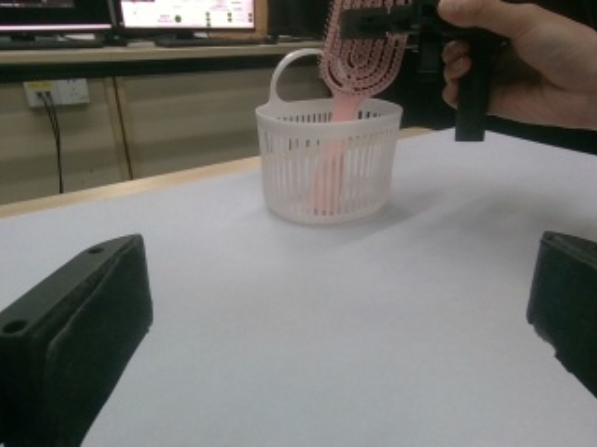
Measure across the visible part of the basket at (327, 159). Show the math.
Actual span ≈ 11.9 cm
Edge pixels: (259, 128), (393, 149)
Span in the image = √((393 - 259)² + (149 - 128)²) = 136 px
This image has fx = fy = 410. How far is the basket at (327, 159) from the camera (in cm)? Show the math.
Distance = focal length × actual span / span in the image = 410 × 11.9 / 136 = 35.9 cm
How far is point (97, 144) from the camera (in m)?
1.371
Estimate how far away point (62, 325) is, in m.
0.062
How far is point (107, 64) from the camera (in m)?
1.265
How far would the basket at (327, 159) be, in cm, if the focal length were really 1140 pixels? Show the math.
Distance = focal length × actual span / span in the image = 1140 × 11.9 / 136 = 99.8 cm
